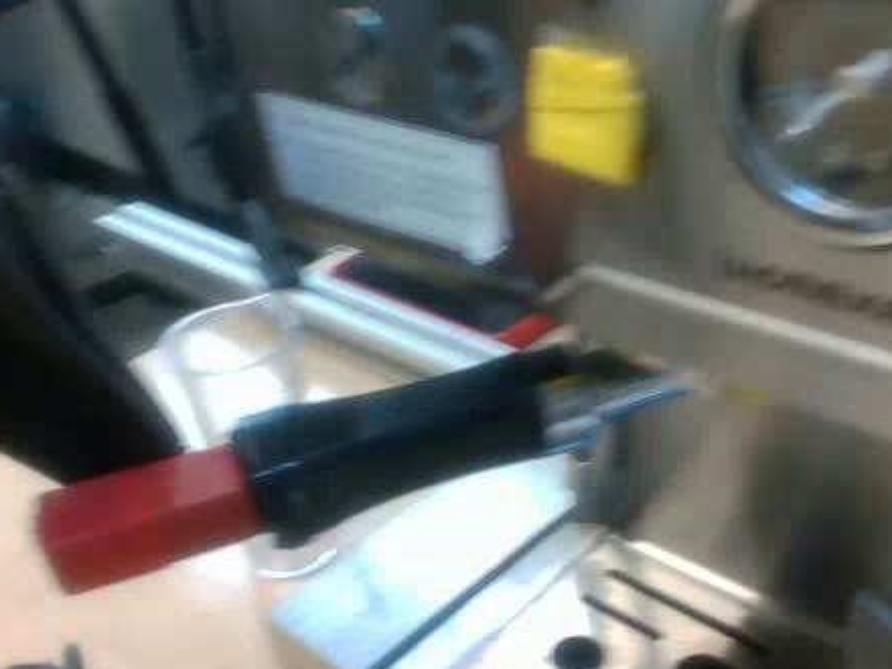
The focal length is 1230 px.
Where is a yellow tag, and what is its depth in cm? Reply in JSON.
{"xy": [584, 90], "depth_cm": 20.6}
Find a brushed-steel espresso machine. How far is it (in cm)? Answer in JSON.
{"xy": [751, 661], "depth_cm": 39.9}
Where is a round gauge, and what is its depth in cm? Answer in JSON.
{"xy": [854, 69], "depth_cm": 17.7}
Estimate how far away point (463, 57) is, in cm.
22.9
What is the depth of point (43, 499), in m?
0.288
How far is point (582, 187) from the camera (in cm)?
22.6
